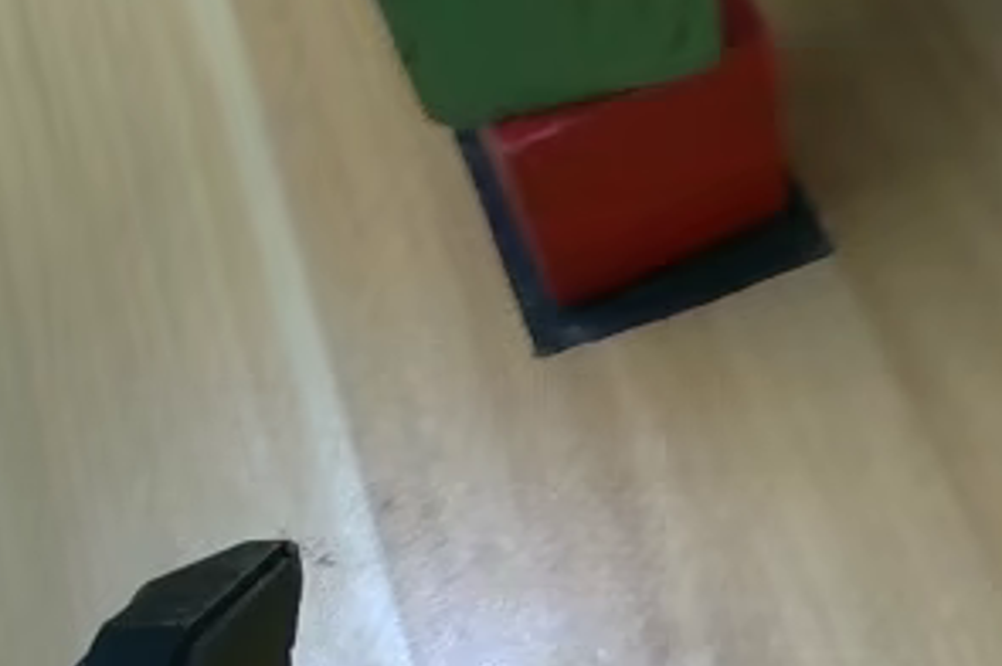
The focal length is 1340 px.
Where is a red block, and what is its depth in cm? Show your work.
Position in the image: (619, 181)
Edge pixels: (515, 205), (774, 76)
Size in the image = √((774 − 515)² + (205 − 76)²) = 289 px
True size ≈ 3.9 cm
Depth = focal length × true size ÷ size in the image = 1340 × 3.9 ÷ 289 = 18.1 cm
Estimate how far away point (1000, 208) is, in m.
0.20
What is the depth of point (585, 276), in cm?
20.4
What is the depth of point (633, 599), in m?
0.19
